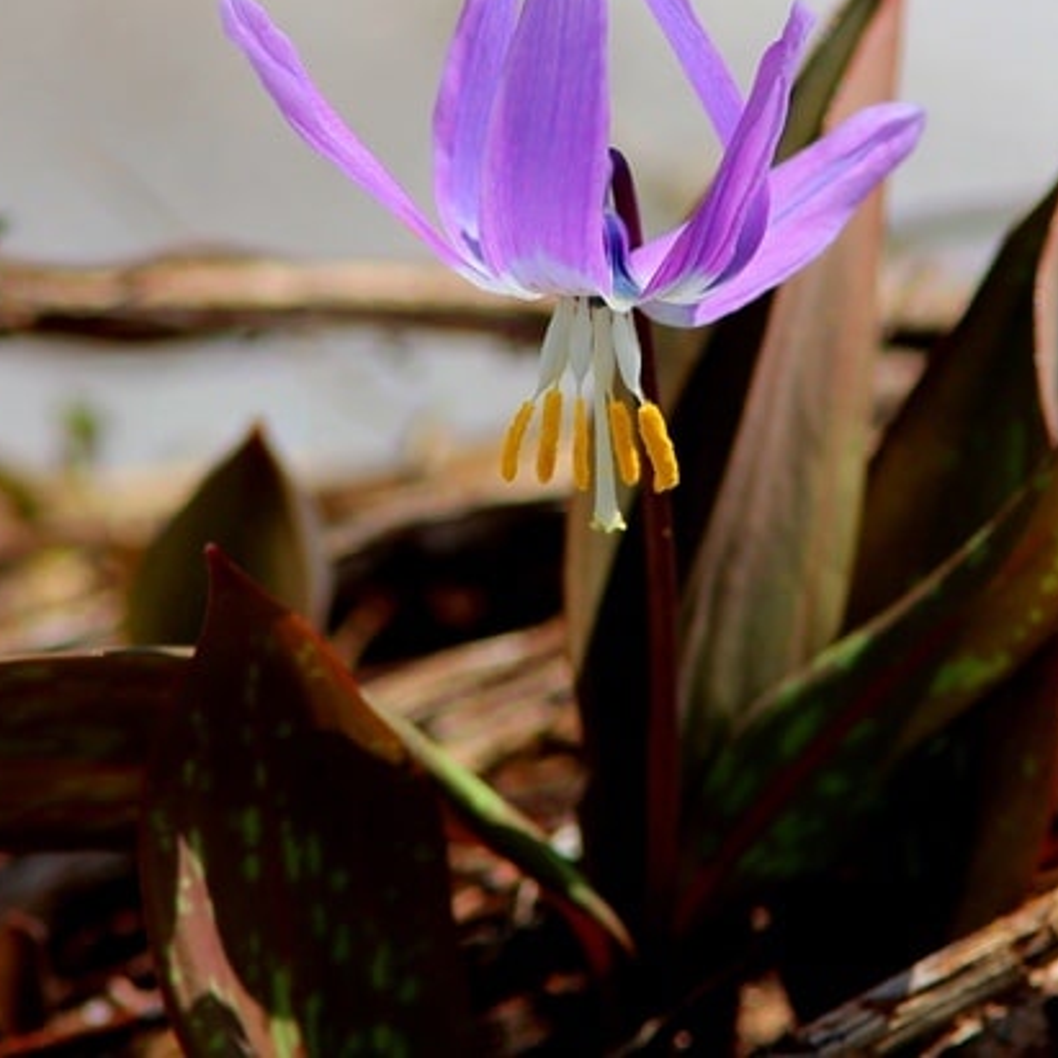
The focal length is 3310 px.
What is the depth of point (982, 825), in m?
0.319
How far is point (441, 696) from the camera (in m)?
0.420
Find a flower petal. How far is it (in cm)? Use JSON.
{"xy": [552, 132], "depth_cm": 25.8}
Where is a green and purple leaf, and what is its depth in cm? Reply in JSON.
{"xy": [704, 449], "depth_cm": 33.5}
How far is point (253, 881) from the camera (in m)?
0.290
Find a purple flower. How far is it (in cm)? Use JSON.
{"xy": [567, 178], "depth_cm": 25.9}
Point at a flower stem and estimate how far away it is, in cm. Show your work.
Location: (660, 644)
Endpoints: (621, 158), (668, 946)
Span in the image = sqrt((668 - 621)**2 + (946 - 158)**2) = 789 px
Actual span ~ 7.3 cm
Depth = focal length * actual span / span in the image = 3310 * 7.3 / 789 = 30.6 cm
